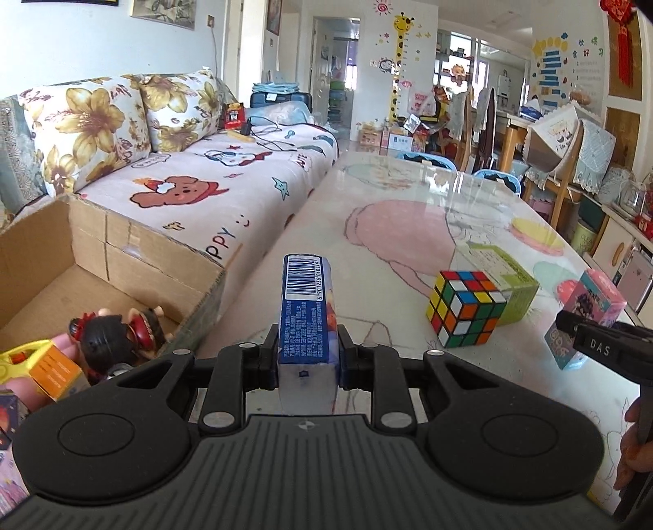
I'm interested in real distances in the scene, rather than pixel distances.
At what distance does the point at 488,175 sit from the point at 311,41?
3.671 m

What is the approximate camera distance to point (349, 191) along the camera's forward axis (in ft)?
2.004

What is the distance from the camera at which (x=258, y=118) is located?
1649 mm

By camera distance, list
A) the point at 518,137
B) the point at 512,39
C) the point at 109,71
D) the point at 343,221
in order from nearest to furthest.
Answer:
1. the point at 343,221
2. the point at 109,71
3. the point at 518,137
4. the point at 512,39

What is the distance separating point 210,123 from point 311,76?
328.9 centimetres

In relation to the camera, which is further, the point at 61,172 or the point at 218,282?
the point at 61,172

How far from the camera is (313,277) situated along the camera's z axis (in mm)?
145

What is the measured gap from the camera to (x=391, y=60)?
338.3 cm

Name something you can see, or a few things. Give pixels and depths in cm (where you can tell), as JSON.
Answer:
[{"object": "table", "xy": [367, 245], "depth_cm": 41.5}, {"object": "colour puzzle cube", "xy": [465, 312], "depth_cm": 23.6}, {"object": "orange packet", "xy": [53, 367]}]

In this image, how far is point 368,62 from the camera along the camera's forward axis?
3.464 metres

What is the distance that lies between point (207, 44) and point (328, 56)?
331.8 cm

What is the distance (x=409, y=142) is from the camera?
3.687 metres

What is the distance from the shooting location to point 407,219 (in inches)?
19.95

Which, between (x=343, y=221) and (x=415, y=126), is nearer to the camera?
(x=343, y=221)

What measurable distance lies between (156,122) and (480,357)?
1.252 metres

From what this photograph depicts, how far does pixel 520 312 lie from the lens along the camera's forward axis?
10.86 inches

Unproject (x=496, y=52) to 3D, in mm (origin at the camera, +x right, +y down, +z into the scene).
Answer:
(3114, -3443, 3440)

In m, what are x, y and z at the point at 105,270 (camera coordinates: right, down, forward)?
(-0.217, 0.012, 0.271)
